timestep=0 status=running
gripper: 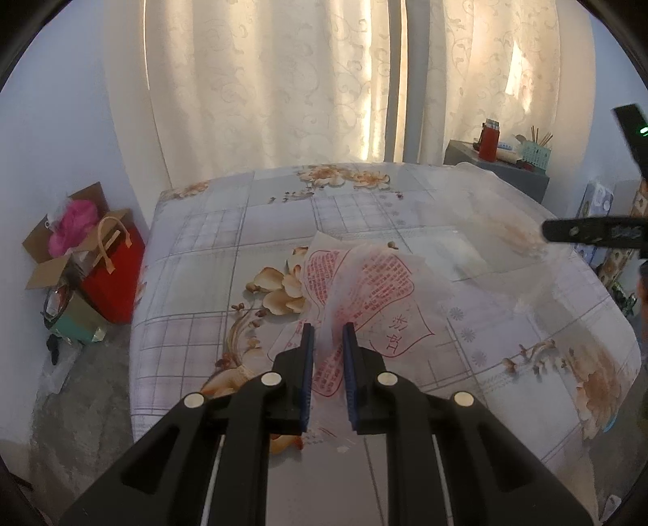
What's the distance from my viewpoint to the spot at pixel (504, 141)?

91.7 centimeters or so.

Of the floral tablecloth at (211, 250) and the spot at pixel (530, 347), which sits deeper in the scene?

Probably the floral tablecloth at (211, 250).

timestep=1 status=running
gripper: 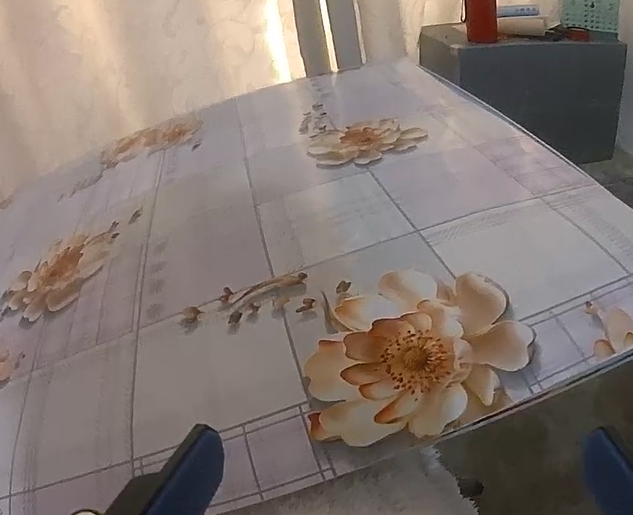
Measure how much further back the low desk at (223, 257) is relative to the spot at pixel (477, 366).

by 12.2 centimeters

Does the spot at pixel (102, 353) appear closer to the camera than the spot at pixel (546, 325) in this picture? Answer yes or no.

No

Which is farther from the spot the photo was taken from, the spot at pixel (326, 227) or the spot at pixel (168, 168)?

the spot at pixel (168, 168)

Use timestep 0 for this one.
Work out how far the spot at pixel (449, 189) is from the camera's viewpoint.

Its depth is about 39.5 centimeters.

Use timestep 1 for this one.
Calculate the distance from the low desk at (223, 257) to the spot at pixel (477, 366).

19.6 centimeters

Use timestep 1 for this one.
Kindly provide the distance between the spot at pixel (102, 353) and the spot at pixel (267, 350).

Approximately 12.2 centimeters.

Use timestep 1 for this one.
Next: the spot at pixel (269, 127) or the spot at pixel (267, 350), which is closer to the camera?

The spot at pixel (267, 350) is nearer the lens.

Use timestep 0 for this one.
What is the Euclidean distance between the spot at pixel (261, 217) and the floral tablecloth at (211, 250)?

It's about 8.8 centimeters.

